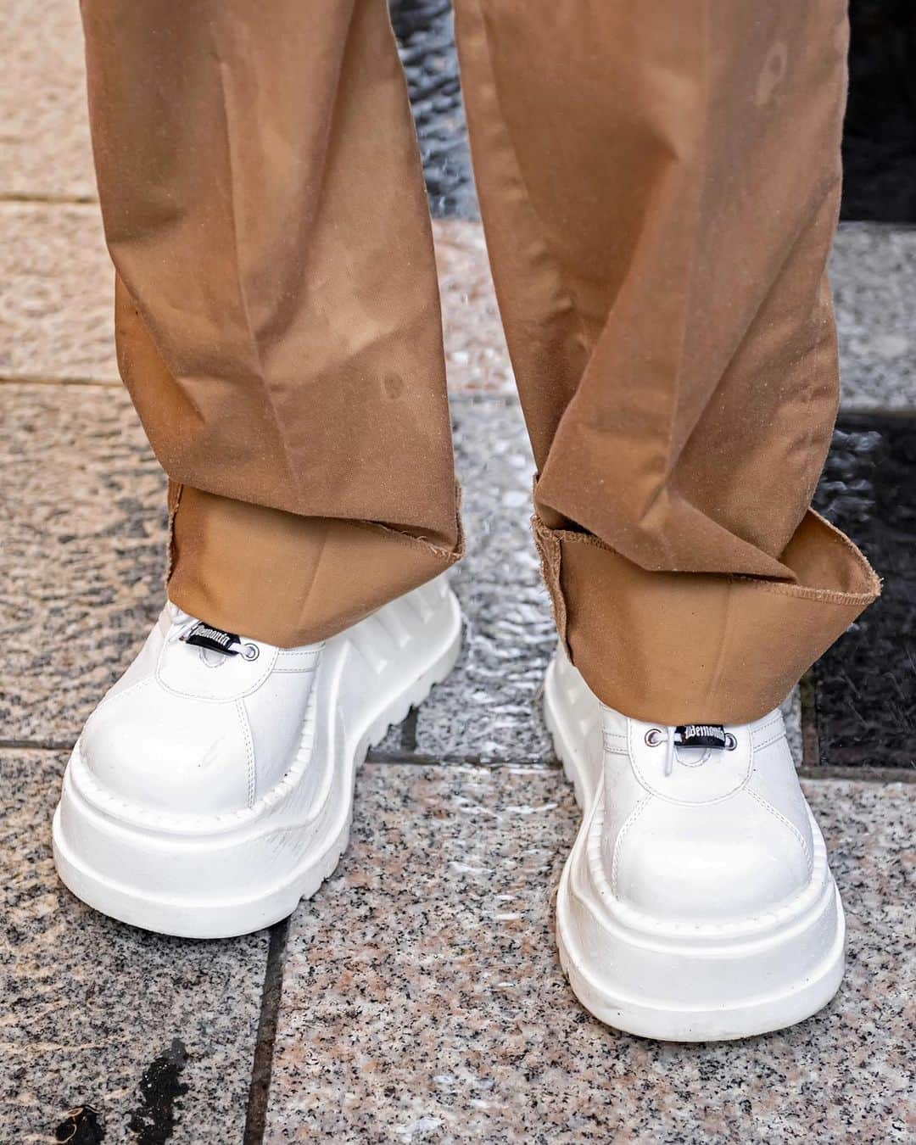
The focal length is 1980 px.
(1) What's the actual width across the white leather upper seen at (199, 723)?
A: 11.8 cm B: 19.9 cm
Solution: A: 11.8 cm
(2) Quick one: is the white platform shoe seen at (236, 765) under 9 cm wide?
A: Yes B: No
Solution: B: No
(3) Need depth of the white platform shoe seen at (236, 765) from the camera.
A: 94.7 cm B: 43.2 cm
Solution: A: 94.7 cm
